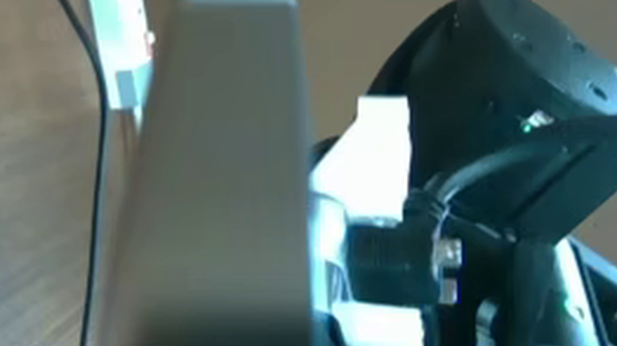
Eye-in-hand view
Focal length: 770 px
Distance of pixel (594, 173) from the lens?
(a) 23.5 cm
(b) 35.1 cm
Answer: (a) 23.5 cm
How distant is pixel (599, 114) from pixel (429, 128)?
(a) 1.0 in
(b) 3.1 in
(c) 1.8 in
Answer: (c) 1.8 in
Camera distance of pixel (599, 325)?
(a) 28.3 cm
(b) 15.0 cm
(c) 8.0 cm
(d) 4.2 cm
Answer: (a) 28.3 cm
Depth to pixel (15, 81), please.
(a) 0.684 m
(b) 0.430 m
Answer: (b) 0.430 m
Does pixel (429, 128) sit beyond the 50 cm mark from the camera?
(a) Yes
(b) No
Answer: (b) No
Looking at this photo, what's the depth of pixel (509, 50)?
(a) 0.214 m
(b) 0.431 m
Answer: (a) 0.214 m
